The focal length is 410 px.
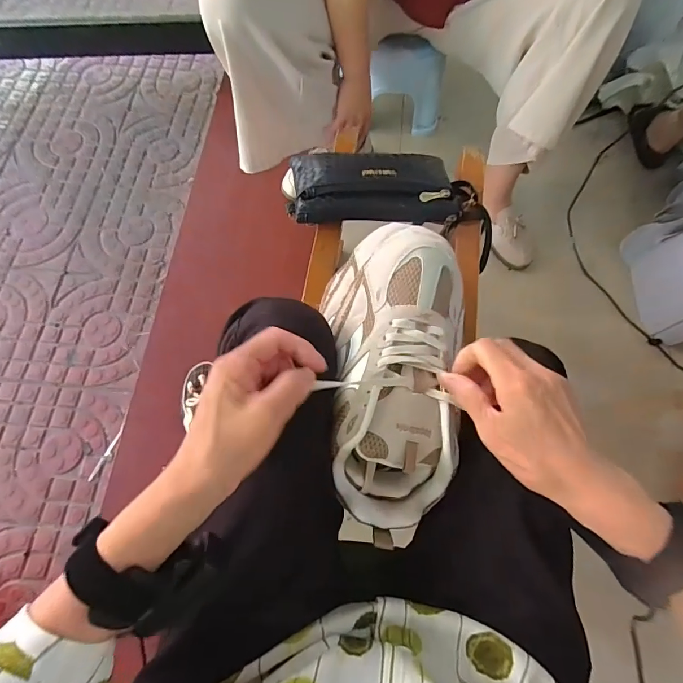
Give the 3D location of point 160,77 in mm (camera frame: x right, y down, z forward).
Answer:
(-490, -713, 1112)

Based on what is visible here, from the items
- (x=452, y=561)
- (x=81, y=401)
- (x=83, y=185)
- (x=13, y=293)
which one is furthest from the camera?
(x=83, y=185)

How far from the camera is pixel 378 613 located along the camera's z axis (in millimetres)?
321

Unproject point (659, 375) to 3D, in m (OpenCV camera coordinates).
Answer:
(0.669, 0.072, 0.866)

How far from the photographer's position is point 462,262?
1.766 ft

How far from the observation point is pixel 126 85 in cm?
110.0

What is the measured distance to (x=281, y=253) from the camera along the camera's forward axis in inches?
36.64

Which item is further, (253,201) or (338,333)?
(253,201)

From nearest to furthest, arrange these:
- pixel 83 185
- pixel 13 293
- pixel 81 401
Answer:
1. pixel 81 401
2. pixel 13 293
3. pixel 83 185

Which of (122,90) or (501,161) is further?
(122,90)

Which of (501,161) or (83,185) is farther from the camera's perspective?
(83,185)

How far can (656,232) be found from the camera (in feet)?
2.96

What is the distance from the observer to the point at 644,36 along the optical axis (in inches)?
40.23

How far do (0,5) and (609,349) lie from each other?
181.9 centimetres

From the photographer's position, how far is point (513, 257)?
2.953ft

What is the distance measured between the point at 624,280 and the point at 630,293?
3.6 cm

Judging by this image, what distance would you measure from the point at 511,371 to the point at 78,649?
308mm

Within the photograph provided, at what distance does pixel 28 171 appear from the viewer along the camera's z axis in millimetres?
976

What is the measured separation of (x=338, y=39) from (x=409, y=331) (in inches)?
24.41

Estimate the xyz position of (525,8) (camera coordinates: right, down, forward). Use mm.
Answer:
(293, -531, 656)

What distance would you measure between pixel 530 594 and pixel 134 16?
162.1cm

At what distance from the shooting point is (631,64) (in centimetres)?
105.9

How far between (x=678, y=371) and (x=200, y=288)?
102.7 centimetres
